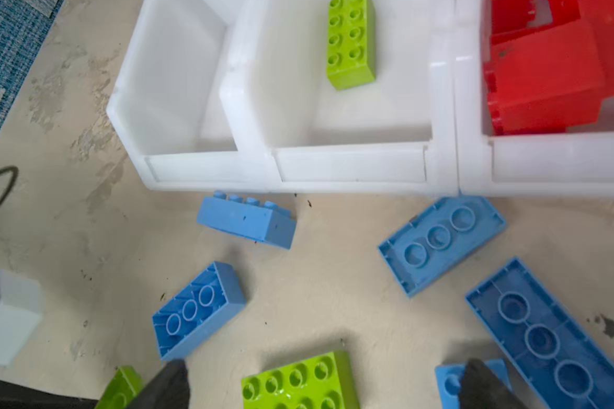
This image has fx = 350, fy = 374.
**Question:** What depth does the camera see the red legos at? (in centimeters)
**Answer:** about 14.5 centimeters

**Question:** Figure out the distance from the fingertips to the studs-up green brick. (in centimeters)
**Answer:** about 11.6 centimeters

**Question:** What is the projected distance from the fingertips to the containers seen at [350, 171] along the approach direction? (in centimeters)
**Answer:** about 12.2 centimeters

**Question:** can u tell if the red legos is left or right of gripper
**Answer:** right

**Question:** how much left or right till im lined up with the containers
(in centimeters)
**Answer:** right by 1.7 centimeters

